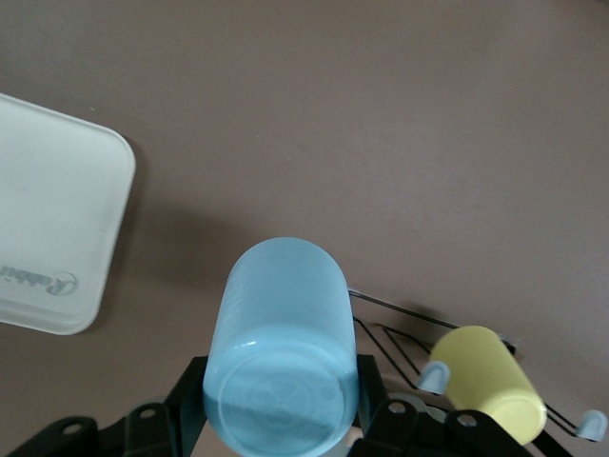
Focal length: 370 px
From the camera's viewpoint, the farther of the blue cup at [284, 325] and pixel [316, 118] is pixel [316, 118].
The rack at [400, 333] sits 17.2 inches from the camera.
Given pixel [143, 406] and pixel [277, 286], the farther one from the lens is pixel [277, 286].
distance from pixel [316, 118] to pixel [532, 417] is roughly 13.2 inches
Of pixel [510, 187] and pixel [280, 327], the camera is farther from pixel [510, 187].
